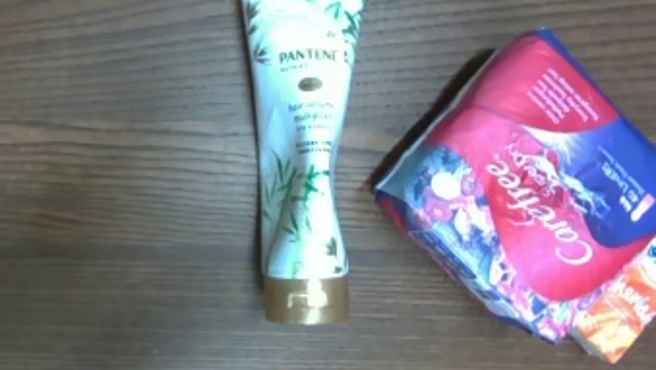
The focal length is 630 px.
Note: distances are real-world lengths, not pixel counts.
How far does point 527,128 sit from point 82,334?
0.274 metres

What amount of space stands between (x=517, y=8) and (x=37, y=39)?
0.286 m

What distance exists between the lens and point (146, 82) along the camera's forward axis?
36.0 cm

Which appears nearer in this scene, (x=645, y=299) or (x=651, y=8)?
(x=645, y=299)

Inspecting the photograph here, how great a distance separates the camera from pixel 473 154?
1.143 ft

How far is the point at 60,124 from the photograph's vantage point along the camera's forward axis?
1.145ft

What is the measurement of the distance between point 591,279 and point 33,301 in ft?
1.020

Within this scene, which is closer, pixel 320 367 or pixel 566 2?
pixel 320 367

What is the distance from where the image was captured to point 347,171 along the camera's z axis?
0.391 metres

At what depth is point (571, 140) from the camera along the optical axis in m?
0.353

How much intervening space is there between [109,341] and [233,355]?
0.250 feet

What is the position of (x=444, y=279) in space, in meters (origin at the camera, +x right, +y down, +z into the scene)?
(0.071, 0.060, 0.408)

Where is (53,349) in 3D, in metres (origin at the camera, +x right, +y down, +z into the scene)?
(-0.164, 0.098, 0.350)

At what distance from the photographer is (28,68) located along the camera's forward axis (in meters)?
0.344

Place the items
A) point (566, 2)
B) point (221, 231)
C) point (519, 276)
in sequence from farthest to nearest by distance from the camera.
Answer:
point (566, 2) > point (221, 231) > point (519, 276)

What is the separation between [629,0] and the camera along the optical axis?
431 mm

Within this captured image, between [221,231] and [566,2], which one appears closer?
[221,231]

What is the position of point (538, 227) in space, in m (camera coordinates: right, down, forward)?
(0.107, 0.023, 0.349)

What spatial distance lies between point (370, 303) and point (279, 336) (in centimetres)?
6.0

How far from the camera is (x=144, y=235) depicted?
14.25 inches

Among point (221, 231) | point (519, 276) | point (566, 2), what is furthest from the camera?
point (566, 2)

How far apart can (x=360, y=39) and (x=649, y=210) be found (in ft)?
0.589

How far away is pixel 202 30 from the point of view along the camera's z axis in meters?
0.368
